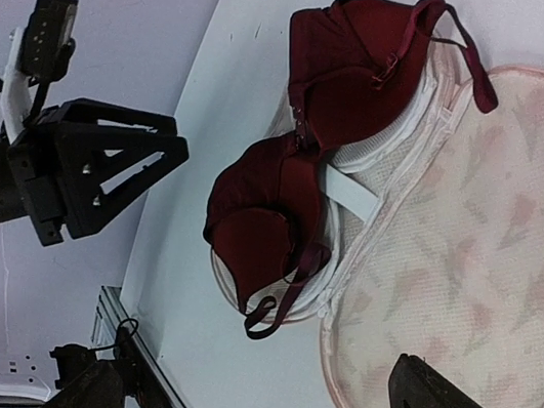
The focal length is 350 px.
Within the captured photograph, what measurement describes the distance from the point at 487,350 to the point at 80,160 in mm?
283

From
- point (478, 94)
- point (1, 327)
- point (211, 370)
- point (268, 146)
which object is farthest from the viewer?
point (1, 327)

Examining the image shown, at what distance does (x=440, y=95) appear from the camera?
231mm

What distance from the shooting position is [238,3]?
1.610ft

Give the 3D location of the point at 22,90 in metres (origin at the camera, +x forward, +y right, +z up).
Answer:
(0.162, -0.144, 0.066)

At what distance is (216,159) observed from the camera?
0.455 meters

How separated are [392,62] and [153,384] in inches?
20.19

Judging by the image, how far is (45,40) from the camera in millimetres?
152

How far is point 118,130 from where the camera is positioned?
0.182 metres

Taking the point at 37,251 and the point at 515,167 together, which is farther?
the point at 37,251

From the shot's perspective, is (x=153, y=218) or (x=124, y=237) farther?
(x=124, y=237)

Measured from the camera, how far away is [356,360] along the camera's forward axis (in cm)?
26.9

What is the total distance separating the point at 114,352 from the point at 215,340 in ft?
0.867

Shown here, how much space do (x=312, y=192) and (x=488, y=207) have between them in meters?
0.140

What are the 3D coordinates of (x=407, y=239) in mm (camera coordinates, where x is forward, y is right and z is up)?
(256, 104, -27)

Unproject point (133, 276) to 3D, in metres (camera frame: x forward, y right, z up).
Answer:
(0.587, -0.245, -0.129)

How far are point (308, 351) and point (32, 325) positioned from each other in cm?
55.4

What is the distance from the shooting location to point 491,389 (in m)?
0.189

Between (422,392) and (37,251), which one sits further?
(37,251)

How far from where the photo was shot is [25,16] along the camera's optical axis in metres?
0.369

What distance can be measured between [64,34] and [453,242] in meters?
0.285

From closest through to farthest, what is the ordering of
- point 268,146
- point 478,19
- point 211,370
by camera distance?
point 478,19 < point 268,146 < point 211,370

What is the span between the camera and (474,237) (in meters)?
0.221
